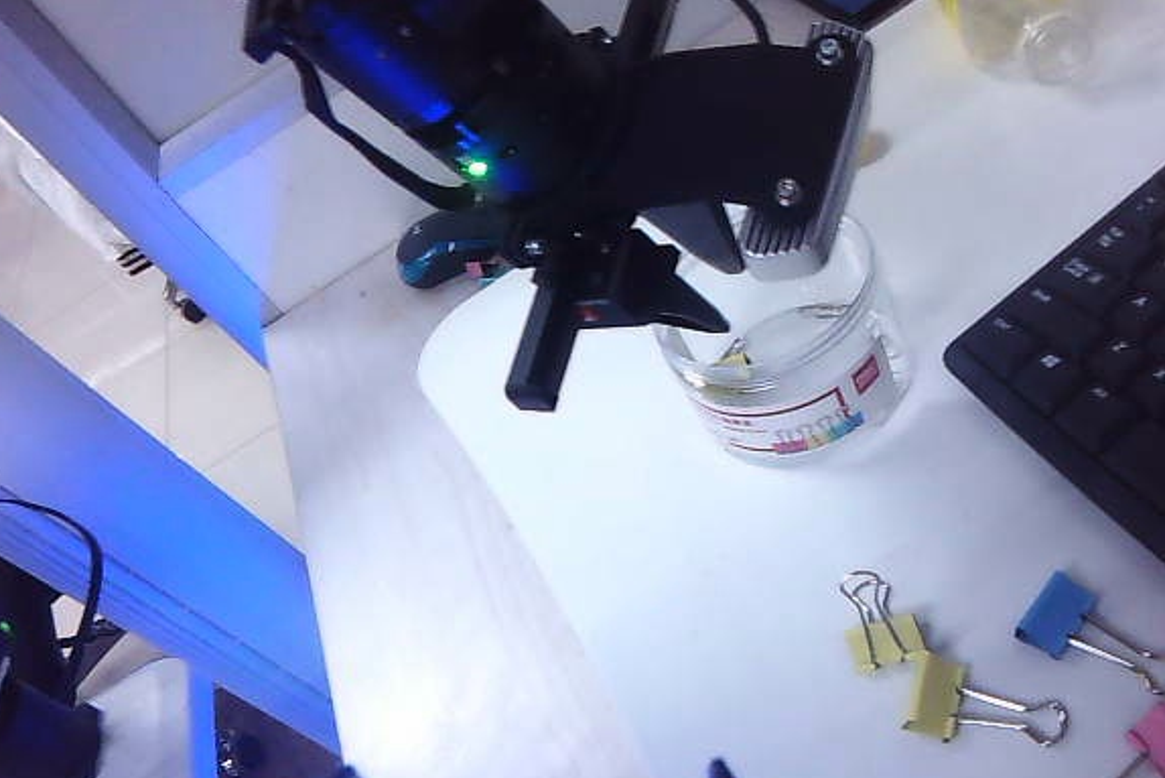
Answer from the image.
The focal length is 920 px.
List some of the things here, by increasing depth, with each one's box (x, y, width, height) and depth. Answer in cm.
- yellow binder clip: [903, 652, 165, 96]; 31.6 cm
- yellow binder clip: [838, 571, 88, 101]; 33.8 cm
- clear plastic jar: [654, 215, 255, 248]; 35.4 cm

